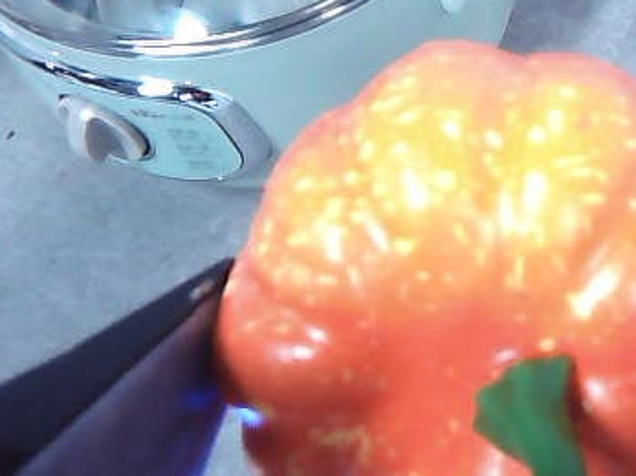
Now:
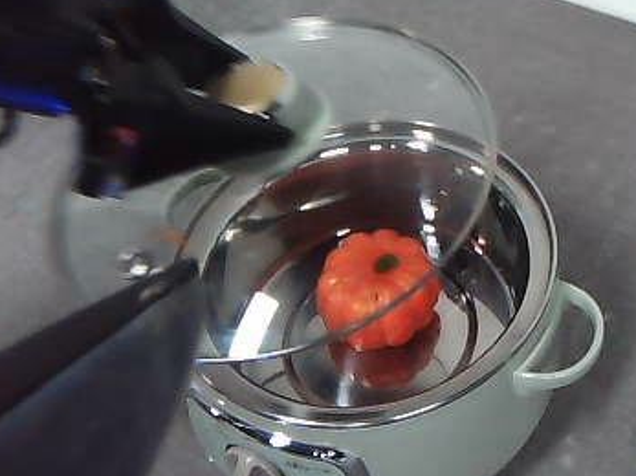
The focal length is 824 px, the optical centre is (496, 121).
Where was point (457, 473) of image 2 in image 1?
hidden
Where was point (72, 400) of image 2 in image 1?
on the gripper
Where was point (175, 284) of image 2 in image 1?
on the gripper
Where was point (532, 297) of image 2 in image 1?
out of view
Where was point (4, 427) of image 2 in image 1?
on the gripper
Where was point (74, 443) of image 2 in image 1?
on the gripper
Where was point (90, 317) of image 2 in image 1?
on the gripper
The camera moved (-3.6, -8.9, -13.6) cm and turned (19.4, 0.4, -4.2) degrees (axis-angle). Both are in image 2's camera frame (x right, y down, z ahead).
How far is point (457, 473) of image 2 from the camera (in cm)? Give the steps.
In image 1: hidden, so can't triangulate
Depth by eye ≈ 48.4 cm
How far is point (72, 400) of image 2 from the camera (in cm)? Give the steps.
In image 1: it moves with the camera, so can't triangulate
Depth by eye ≈ 9.2 cm
